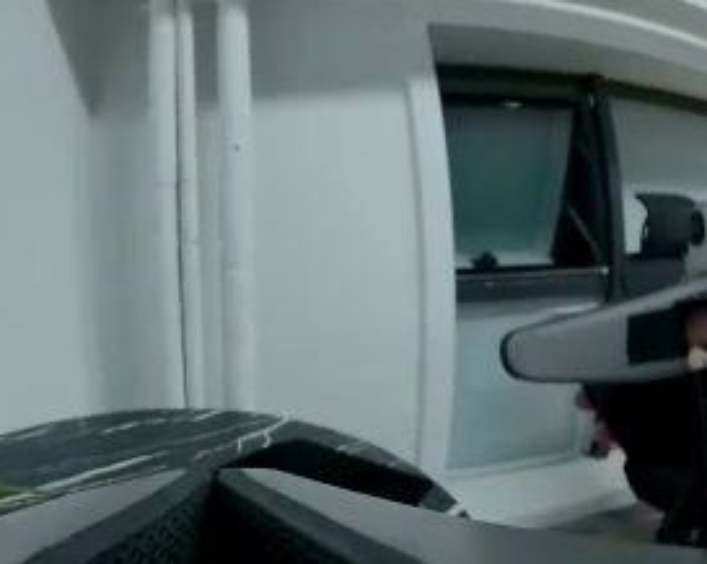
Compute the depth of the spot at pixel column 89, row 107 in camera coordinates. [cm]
96.2 cm.
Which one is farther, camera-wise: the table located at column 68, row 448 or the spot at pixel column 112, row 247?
The spot at pixel column 112, row 247.
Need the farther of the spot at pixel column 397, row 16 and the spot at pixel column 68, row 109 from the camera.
The spot at pixel column 397, row 16.
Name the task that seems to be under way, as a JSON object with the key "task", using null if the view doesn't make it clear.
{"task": null}
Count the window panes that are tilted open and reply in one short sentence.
There is one window pane tilted open.
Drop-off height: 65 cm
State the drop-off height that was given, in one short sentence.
The drop-off height is 65 cm.
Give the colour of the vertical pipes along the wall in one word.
White
